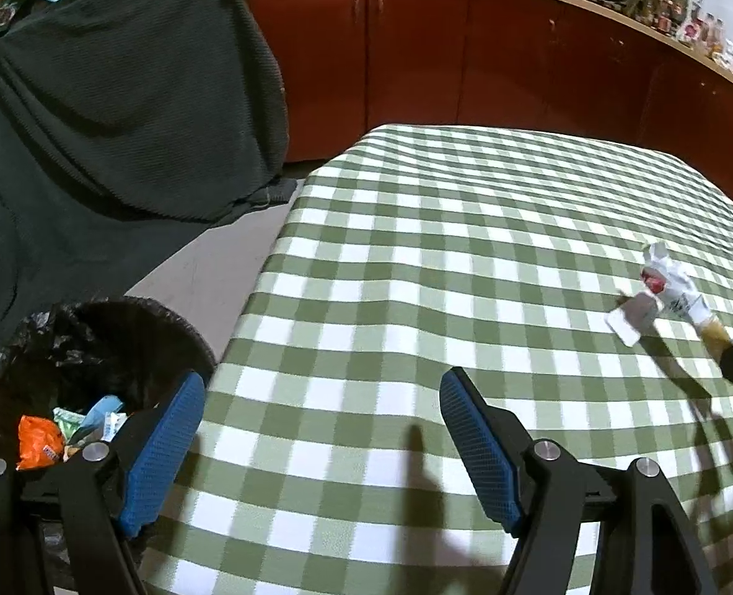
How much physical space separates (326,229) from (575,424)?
0.557ft

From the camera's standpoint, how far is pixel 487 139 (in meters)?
0.370

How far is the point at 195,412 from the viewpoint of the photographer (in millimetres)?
102

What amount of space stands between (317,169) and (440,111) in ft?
3.656

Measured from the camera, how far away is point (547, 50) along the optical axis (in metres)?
1.064

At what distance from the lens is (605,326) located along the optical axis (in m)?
0.182

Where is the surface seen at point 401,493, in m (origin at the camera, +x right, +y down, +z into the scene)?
(0.014, 0.070, 0.124)

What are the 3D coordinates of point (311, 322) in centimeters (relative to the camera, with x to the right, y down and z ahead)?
(-2.5, 1.2, 17.5)

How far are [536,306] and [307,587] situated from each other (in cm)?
16.8

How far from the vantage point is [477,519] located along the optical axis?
12.0 cm

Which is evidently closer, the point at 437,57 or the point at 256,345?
the point at 256,345

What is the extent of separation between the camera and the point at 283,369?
15.8 centimetres

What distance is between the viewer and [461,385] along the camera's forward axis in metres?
0.107

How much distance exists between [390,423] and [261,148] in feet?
3.877

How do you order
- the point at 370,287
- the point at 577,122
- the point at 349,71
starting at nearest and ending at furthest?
1. the point at 370,287
2. the point at 349,71
3. the point at 577,122

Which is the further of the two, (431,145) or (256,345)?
(431,145)

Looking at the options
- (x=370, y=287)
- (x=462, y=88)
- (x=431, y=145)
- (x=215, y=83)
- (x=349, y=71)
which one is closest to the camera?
(x=370, y=287)

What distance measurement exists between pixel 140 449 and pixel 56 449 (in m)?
0.252

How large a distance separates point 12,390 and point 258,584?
0.273m

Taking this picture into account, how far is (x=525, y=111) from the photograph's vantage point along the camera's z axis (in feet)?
4.066

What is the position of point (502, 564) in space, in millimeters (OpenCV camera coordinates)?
(52, 98, 108)

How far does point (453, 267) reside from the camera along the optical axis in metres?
0.204

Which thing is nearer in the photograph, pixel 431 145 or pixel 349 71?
pixel 431 145
